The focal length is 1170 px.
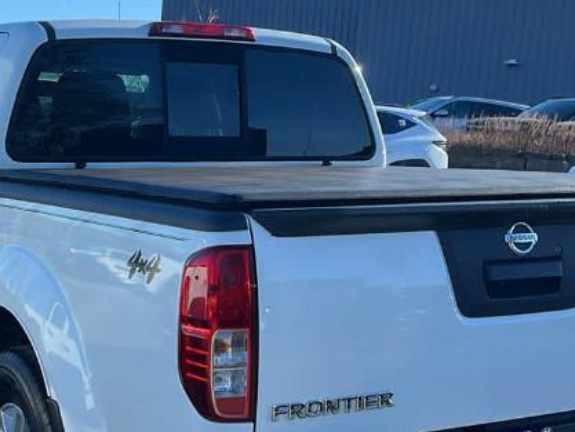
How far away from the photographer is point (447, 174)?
4212 mm

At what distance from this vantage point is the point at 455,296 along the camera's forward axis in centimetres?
331

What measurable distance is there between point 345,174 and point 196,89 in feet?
3.15

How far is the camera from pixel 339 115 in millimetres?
5380

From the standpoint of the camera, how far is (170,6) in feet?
155

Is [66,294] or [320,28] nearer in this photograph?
[66,294]

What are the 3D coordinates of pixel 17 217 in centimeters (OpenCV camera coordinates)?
(-91, 0, 392)

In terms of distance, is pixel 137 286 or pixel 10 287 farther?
pixel 10 287

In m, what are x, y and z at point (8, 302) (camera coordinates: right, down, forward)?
(-0.92, 0.29, 3.83)

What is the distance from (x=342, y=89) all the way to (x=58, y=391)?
242 cm

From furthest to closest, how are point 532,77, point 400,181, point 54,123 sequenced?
point 532,77 → point 54,123 → point 400,181

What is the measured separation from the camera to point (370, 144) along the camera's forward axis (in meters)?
5.46

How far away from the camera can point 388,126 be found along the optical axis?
53.1 feet

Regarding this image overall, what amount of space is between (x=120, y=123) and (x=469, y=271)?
1883 mm

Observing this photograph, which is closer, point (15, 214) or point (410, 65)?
point (15, 214)

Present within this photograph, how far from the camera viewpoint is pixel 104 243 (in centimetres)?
338

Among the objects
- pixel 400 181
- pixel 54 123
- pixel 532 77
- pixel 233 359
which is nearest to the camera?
pixel 233 359

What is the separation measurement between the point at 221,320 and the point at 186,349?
0.43 ft

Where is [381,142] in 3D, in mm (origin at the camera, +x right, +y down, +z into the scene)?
(440, -342, 5539)

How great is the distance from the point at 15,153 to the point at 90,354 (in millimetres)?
1336

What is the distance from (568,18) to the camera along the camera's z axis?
127 feet

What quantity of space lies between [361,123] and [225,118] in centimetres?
78

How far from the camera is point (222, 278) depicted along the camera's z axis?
9.83ft
